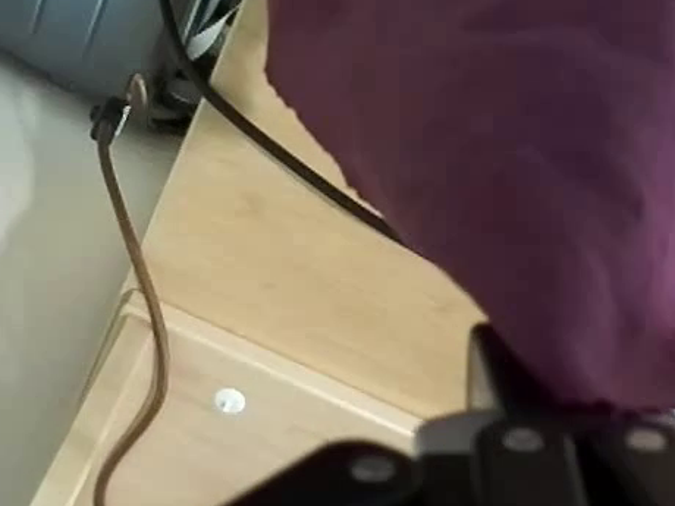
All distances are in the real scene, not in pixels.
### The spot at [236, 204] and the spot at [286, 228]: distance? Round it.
1 inch

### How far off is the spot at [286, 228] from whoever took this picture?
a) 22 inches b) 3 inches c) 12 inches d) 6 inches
a

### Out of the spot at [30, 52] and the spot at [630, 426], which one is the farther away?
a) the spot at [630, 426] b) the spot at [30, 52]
b

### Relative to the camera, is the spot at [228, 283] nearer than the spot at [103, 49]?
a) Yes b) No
a

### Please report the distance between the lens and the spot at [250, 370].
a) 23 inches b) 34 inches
a

